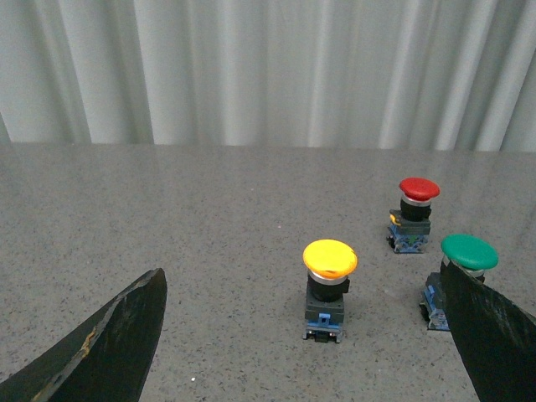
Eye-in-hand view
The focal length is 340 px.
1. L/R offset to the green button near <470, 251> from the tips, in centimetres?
right 14.1
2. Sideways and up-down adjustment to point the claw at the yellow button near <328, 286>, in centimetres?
right 3.3; down 10.2
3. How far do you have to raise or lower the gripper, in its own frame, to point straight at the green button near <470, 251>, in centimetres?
down 8.6
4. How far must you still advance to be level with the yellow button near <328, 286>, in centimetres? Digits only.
9.9
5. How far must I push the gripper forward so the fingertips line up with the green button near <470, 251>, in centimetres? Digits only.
11.7
